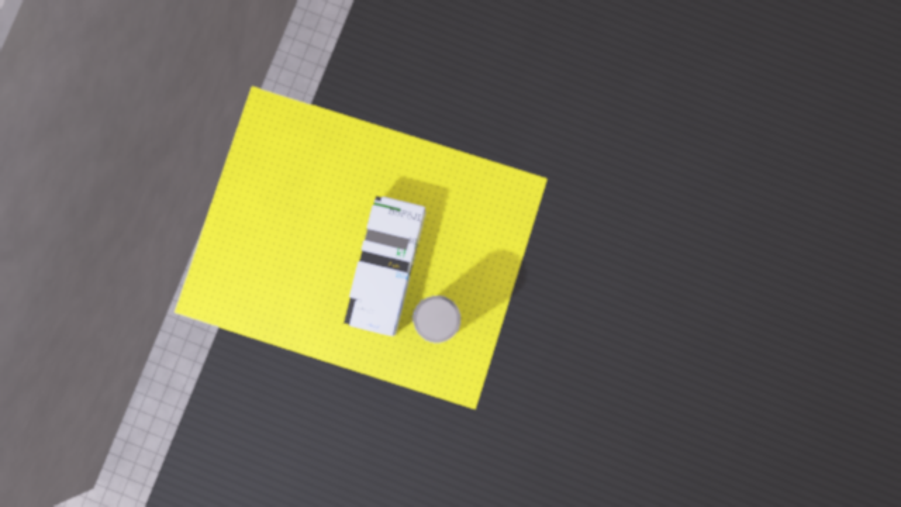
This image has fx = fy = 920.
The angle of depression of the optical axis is 85°.
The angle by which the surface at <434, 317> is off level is 0°.
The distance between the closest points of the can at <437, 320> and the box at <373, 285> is 2 cm.
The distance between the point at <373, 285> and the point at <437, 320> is 12 cm.
